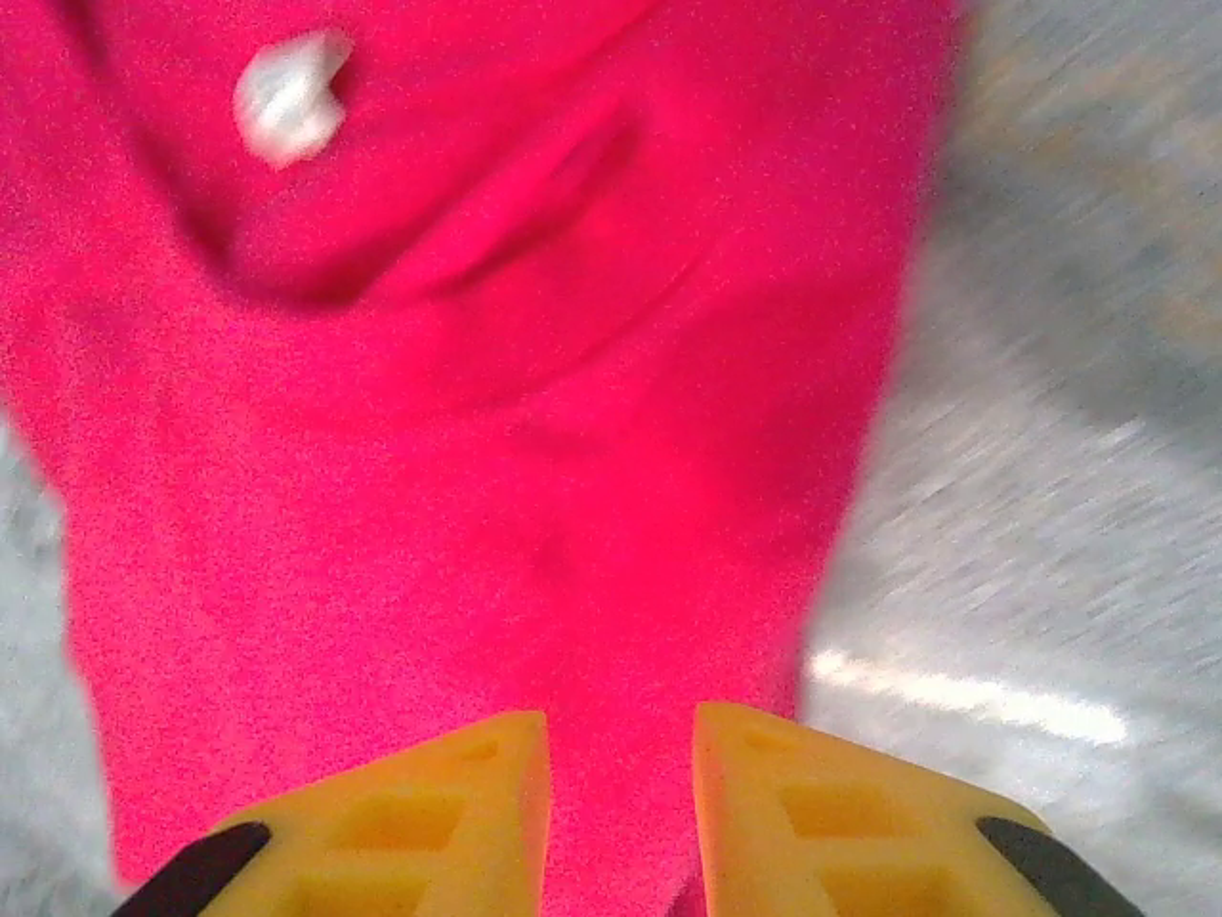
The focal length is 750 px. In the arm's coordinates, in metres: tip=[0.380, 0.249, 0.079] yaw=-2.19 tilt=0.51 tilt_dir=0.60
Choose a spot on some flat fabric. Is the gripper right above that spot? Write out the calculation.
Flat fabric: pixel (478, 440)
Where the gripper would land: (758, 573)
Offset right in the picture ≈ -0.056 m
Offset up in the picture ≈ 0.023 m
Picture right, in the arm's axes = (cos(yaw), sin(yaw)) = (cos(-2.19), sin(-2.19)) = (-0.580, -0.814)
Picture up, in the arm's axes = (-sin(yaw), cos(yaw)) = (0.814, -0.580)
Move = offset right * picture right + offset up * picture up = -0.056 * (-0.580, -0.814) + 0.023 * (0.814, -0.580) = (0.051, 0.032) m
Target = tip + move = (0.380, 0.249) + (0.051, 0.032) = (0.431, 0.281) m
Length of the move = sqrt(0.051^2 + 0.032^2) = 0.060 m
Lined up (within 0.02 m)? 0.060 >= 0.02, so no
